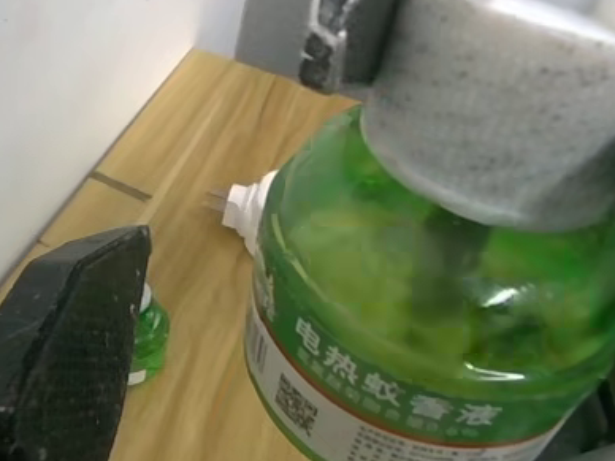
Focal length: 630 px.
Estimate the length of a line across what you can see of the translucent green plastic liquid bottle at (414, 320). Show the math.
True span ≈ 4.3 cm
Endpoints: (255, 257), (589, 390)
Span in pixels = √((589 − 255)² + (390 − 257)²) = 360 px
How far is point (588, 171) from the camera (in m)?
0.062
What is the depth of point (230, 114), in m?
0.545
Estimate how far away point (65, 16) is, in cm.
33.6
